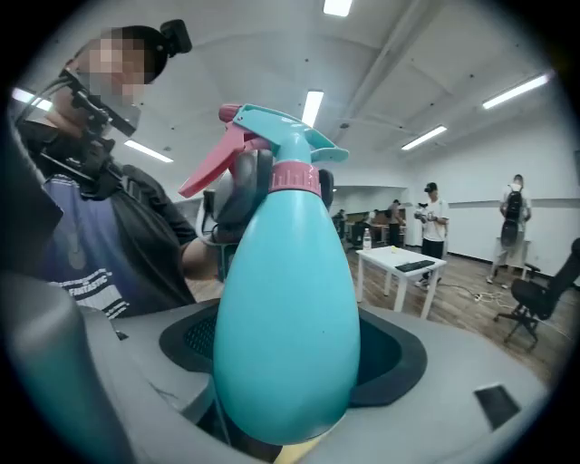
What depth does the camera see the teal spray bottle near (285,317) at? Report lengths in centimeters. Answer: Maybe 5.8 centimeters.
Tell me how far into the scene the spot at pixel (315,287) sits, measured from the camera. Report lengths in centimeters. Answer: About 6.4 centimeters.
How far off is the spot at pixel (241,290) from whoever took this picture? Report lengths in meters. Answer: 0.067 meters or so.
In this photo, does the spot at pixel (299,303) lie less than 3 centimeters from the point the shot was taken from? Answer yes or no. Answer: no
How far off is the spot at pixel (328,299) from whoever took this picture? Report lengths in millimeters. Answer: 63 millimeters.
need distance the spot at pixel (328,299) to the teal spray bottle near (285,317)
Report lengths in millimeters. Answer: ~23 millimeters
